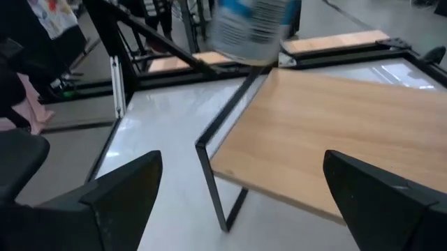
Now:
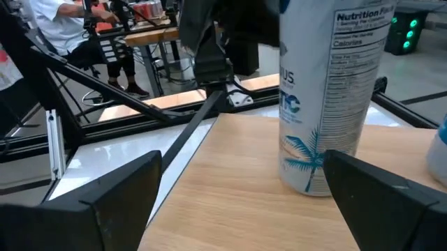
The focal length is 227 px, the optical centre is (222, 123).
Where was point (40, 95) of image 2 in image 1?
[105, 42]
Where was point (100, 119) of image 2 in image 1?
[150, 69]
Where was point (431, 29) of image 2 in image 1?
out of view
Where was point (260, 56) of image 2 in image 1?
[301, 20]
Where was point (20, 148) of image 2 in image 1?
[86, 89]
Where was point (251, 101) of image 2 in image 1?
[294, 63]
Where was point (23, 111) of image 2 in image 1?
[70, 60]
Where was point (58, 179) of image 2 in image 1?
[120, 118]
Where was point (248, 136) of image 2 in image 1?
[300, 89]
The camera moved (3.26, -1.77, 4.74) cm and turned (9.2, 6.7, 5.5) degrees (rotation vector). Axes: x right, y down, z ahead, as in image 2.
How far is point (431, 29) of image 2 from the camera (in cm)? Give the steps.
Same point in image 1: out of view, so can't triangulate
Depth ≈ 284.6 cm
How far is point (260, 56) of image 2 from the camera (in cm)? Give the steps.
Same point in image 1: (301, 20)
Lens distortion: small
Corrected for the turn = (301, 20) rotated by (-9.2, -6.7, -5.5) degrees = (261, 58)
Shift in y = 58 - 56 = 2 px, too small to triangulate
Depth ≈ 325.8 cm
